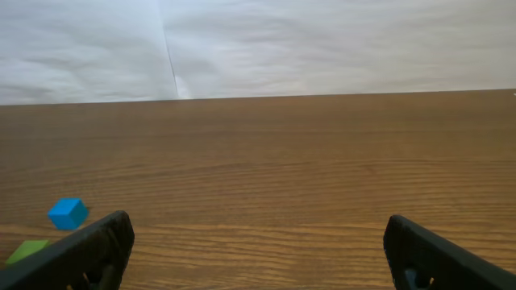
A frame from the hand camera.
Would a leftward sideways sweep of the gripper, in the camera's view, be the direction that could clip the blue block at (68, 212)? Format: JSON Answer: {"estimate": "yes"}
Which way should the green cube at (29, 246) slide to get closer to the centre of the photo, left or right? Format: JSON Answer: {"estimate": "right"}
